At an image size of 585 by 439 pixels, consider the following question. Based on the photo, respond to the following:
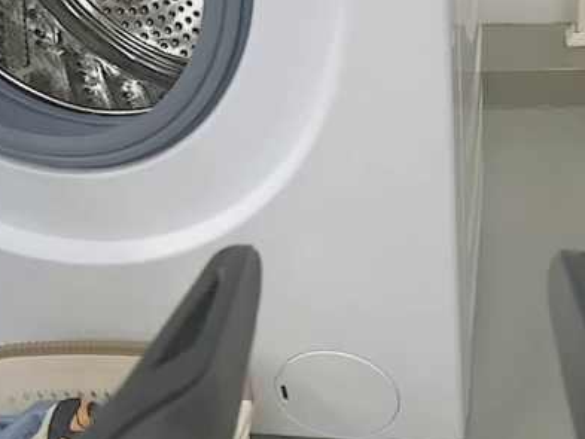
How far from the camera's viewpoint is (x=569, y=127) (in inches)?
44.41

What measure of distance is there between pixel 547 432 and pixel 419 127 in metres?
0.352

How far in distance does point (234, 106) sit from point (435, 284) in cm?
19.1

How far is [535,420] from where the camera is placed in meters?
0.673

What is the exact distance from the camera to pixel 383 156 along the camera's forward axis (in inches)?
19.00

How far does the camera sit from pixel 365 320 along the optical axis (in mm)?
571

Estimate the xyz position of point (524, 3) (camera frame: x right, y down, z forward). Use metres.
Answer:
(0.402, -0.377, 1.228)

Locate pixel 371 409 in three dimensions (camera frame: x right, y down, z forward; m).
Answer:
(0.065, 0.156, 0.625)

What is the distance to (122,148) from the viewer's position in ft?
1.834

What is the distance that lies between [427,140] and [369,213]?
72 mm

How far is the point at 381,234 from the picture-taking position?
520 mm

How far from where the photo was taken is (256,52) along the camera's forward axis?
18.96 inches

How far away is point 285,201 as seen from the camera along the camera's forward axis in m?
0.525

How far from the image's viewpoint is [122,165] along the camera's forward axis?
574 millimetres

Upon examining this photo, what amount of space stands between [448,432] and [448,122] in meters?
0.287

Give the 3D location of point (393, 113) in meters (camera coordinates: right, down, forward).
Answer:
(0.064, -0.067, 0.463)
